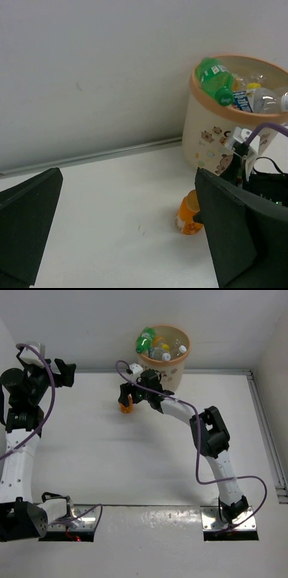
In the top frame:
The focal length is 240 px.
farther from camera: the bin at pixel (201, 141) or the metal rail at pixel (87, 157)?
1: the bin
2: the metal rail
2

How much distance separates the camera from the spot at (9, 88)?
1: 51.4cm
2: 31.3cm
1

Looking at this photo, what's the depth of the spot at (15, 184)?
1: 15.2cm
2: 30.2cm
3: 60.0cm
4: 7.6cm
3

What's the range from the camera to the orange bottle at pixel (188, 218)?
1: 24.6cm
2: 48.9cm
2

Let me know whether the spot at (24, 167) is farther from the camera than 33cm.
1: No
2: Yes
2

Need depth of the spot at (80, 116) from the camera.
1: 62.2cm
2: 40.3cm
1

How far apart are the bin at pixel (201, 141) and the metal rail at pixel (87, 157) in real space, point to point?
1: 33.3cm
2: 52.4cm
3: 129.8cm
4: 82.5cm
1

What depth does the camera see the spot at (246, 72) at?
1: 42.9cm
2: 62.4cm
2

